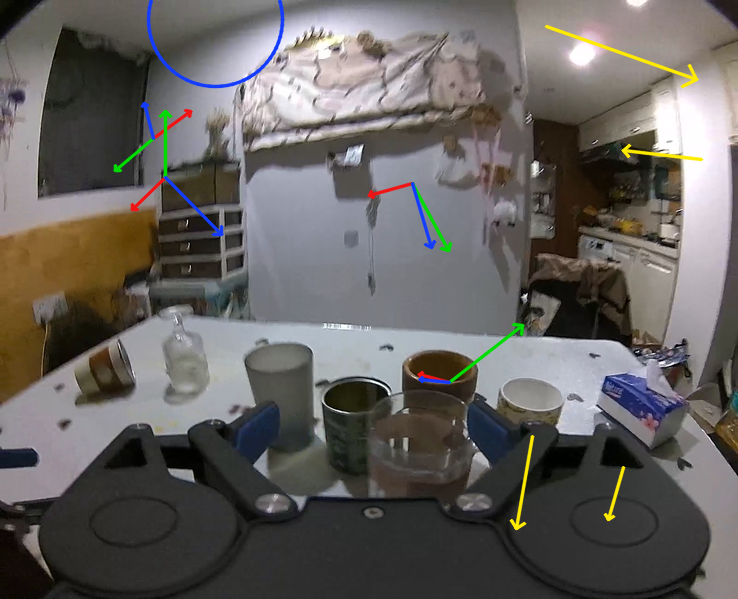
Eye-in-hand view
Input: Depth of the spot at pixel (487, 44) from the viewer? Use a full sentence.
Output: The range from the camera to the spot at pixel (487, 44) is 93.3 cm.
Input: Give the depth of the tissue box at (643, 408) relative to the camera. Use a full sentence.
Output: Along the camera's viewing axis, the tissue box at (643, 408) is 32.4 cm out.
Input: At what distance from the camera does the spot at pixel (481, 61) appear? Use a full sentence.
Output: The spot at pixel (481, 61) lies at roughly 95.4 cm from the camera.
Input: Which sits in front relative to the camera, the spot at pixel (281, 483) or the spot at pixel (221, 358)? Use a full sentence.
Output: Of the spot at pixel (281, 483) and the spot at pixel (221, 358), the camera is closer to the spot at pixel (281, 483).
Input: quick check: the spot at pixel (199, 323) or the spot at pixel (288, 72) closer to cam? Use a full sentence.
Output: Of the spot at pixel (199, 323) and the spot at pixel (288, 72), the shallower in depth is the spot at pixel (199, 323).
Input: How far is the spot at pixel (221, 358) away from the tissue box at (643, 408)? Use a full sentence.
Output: Taking depth into account, the spot at pixel (221, 358) and the tissue box at (643, 408) are 68.8 cm apart.
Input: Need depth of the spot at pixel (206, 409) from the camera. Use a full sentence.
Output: From the look of it, the spot at pixel (206, 409) is 44.2 cm from the camera.
